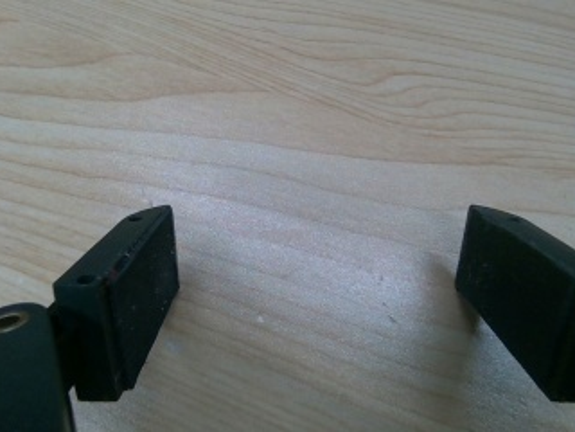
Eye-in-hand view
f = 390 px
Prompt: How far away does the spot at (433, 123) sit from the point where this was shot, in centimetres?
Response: about 12.9cm

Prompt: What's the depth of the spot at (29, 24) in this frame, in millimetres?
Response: about 152mm

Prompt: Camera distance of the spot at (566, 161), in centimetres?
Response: about 12.2cm

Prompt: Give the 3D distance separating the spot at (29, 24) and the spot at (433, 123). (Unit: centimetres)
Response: about 15.8cm

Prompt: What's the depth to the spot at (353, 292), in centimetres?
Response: about 10.2cm

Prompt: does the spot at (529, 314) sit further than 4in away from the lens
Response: no

